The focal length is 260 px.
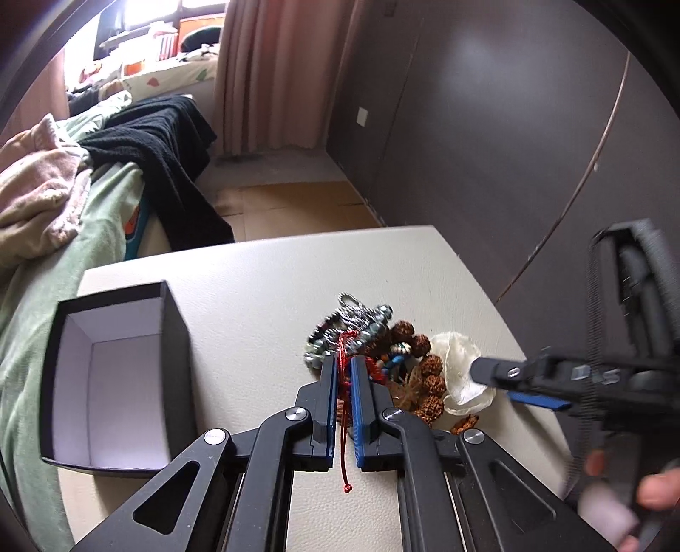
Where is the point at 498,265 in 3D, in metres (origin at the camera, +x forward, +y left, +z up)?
(0.577, -0.396, 0.076)

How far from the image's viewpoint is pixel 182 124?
653 mm

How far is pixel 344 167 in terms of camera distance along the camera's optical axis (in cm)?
131.1

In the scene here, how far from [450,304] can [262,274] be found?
0.181 meters

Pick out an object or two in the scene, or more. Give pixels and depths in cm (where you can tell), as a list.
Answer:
- red cord (344, 408)
- empty black box (111, 293)
- white fabric flower (459, 374): 17.9 cm
- bed (51, 263)
- white table (264, 272): 23.0 cm
- dark wardrobe wall (489, 149): 51.4 cm

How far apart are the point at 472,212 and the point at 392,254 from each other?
0.497 metres

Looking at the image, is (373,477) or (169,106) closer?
(373,477)

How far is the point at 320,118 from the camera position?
1265mm

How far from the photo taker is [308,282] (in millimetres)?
232

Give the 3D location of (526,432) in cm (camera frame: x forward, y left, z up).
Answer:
(16.3, -16.2, -12.0)

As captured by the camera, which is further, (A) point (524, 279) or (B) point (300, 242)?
(A) point (524, 279)

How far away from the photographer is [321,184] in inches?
47.93

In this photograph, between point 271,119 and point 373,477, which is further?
point 271,119

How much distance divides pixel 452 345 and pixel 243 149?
5.005 feet

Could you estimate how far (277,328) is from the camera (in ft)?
0.648

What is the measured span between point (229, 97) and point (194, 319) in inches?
53.59

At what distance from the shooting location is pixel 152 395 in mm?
138

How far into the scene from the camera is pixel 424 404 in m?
0.160
